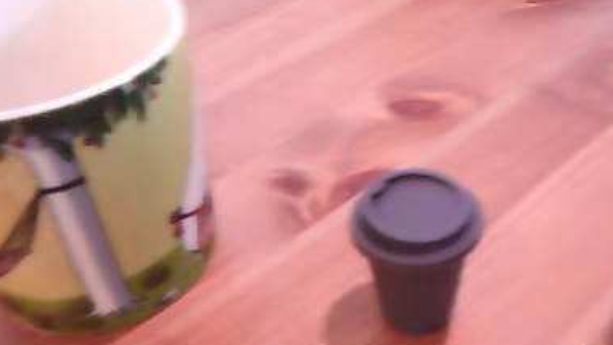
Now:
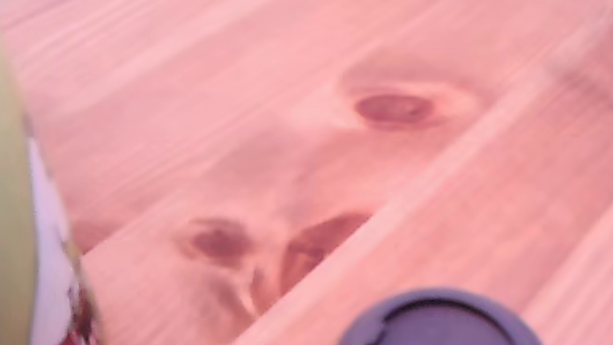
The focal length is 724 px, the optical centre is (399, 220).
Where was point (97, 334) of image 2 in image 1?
[213, 222]
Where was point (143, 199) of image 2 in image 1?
[241, 157]
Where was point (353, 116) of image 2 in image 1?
[385, 112]
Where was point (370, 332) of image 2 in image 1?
[377, 188]
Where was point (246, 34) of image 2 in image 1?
[314, 61]
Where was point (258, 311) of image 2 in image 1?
[313, 220]
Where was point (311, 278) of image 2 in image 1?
[349, 203]
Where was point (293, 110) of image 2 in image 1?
[344, 107]
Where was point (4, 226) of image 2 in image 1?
[180, 120]
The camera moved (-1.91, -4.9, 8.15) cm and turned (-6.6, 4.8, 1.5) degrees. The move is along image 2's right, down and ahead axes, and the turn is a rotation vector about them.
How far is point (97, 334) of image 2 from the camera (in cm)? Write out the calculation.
In image 1: (213, 222)
Lens distortion: small
Corrected for the turn = (213, 222) rotated by (6.6, -4.8, -1.5) degrees = (144, 143)
Disparity in y = 143 - 334 = -191 px
Pixels from centre = 143 - 220 = -77 px
Depth = (focal length * move down - pixels from centre * move ahead) / disparity = (724 * (-4.9) - (-77) * 8.15) / (-191) = (-3547.6 - (-627.55)) / (-191) = -2920.05 / (-191) = 15.3 cm
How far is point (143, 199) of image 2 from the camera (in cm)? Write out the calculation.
In image 1: (241, 157)
Lens distortion: small
Corrected for the turn = (241, 157) rotated by (6.6, -4.8, -1.5) degrees = (170, 74)
Disparity in y = 74 - 199 = -125 px
Pixels from centre = 74 - 220 = -146 px
Depth = (focal length * move down - pixels from centre * move ahead) / disparity = (724 * (-4.9) - (-146) * 8.15) / (-125) = (-3547.6 - (-1189.9)) / (-125) = -2357.7 / (-125) = 18.9 cm
